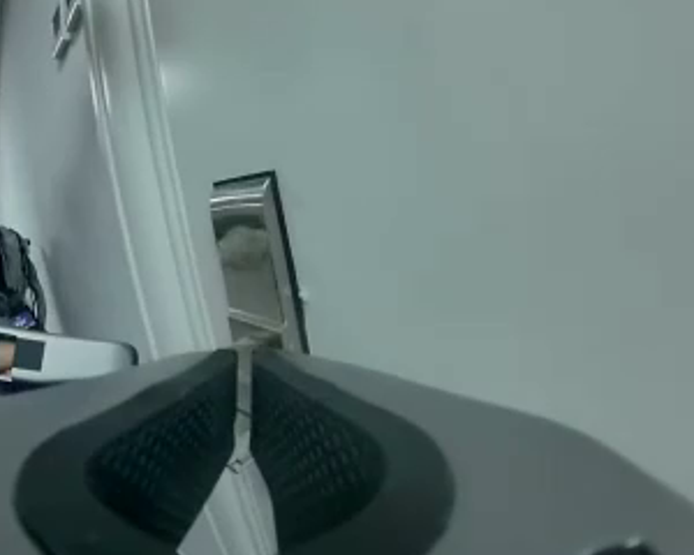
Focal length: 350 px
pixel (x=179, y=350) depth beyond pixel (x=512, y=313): 7.5in
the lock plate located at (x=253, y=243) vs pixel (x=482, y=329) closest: Pixel (x=482, y=329)
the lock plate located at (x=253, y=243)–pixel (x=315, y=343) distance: 3.2in
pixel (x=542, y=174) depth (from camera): 5.4in
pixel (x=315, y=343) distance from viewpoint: 9.7in
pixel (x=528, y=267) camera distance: 6.0in
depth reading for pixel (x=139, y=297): 13.9in
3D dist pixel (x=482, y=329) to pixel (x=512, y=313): 0.7in
